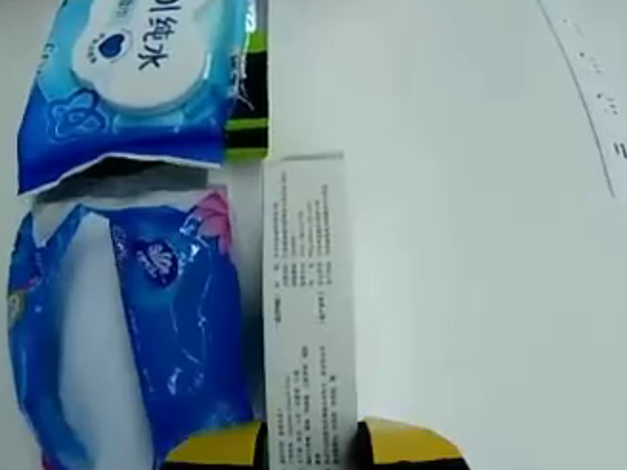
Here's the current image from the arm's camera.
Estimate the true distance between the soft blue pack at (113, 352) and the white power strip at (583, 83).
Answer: around 35.3 cm
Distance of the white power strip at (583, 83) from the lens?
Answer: around 25.4 cm
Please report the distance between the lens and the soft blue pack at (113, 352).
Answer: around 11.1 cm
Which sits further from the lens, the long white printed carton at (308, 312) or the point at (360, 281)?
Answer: the point at (360, 281)
